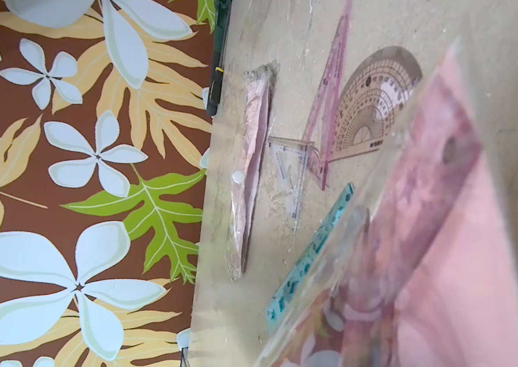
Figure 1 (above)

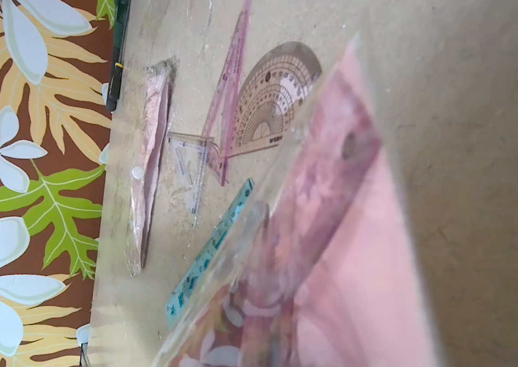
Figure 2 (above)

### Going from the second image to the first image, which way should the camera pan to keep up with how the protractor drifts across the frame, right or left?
right

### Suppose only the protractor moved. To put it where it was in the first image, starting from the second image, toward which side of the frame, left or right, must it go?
right

